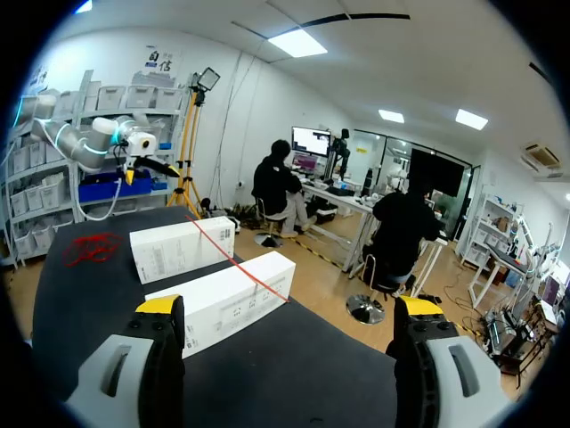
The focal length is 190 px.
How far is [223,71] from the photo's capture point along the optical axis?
6.408 feet

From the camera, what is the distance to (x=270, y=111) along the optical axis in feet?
9.54

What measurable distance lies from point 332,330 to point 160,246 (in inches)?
16.20

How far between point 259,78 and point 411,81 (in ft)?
7.87

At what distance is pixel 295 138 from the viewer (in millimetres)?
2513

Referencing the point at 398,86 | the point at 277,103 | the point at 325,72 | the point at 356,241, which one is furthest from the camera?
the point at 277,103

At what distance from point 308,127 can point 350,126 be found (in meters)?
2.40

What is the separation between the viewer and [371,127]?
4993 millimetres

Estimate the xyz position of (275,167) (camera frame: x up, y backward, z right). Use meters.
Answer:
(0.501, -1.806, -0.140)

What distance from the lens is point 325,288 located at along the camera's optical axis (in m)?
1.64

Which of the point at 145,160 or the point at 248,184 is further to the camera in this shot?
the point at 248,184

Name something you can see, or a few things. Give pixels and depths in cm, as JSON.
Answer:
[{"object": "boxes", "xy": [227, 304], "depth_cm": 25.2}]

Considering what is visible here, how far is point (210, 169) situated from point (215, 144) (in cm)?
37.1

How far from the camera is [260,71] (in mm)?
2388

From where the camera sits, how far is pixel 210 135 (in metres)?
2.27

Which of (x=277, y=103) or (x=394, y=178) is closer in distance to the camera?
(x=394, y=178)

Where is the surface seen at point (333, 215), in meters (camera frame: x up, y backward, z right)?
(0.052, -3.541, 0.837)

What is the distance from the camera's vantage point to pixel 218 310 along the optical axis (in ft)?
0.79
